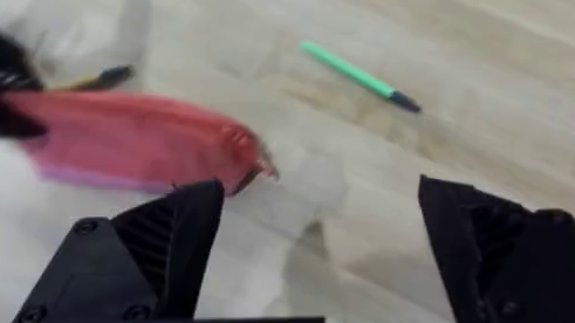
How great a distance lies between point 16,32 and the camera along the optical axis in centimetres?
50.9

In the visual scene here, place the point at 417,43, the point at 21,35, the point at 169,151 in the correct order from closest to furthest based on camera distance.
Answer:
the point at 169,151, the point at 417,43, the point at 21,35

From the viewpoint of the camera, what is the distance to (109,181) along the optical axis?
436 mm

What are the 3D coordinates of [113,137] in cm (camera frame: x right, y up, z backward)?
(-15.4, 2.1, -39.3)

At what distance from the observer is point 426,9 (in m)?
0.464

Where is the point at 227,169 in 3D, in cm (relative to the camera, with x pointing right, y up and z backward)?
(-5.4, -0.7, -39.6)

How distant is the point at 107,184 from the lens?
17.52 inches

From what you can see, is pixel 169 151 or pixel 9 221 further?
pixel 9 221

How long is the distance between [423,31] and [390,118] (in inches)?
4.26

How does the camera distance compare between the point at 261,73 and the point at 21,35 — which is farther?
the point at 21,35

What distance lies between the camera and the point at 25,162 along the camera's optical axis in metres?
0.474

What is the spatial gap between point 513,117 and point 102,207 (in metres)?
0.433

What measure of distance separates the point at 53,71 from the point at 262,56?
0.764ft

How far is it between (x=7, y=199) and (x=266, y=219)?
0.892ft

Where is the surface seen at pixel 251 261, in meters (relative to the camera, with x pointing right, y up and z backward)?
(-0.035, -0.099, -0.426)

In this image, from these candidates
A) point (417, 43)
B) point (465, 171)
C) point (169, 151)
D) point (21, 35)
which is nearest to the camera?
point (169, 151)

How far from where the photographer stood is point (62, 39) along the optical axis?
0.501 metres

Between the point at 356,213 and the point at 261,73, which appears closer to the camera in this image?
the point at 356,213

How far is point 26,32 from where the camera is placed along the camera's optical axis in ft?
1.665

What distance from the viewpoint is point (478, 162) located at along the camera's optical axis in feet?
1.380

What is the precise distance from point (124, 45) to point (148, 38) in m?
0.027

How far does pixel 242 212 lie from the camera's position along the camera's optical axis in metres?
0.437

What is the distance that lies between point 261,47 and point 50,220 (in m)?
0.283
